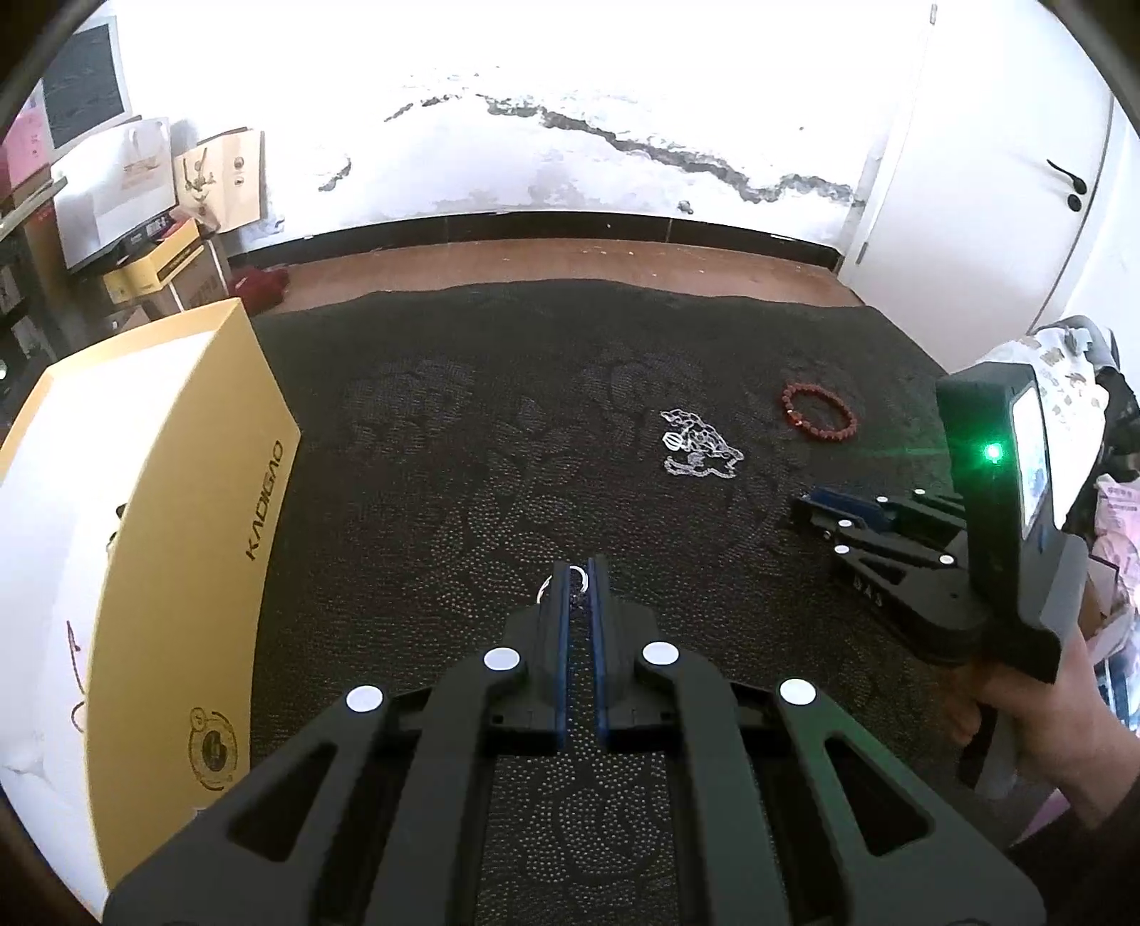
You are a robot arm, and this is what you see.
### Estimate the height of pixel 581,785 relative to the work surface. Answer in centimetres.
Its height is 0.0 cm.

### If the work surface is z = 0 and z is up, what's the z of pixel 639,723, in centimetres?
It's 12.7 cm up.

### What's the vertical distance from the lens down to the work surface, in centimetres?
It's 20.4 cm up.

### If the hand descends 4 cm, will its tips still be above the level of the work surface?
yep

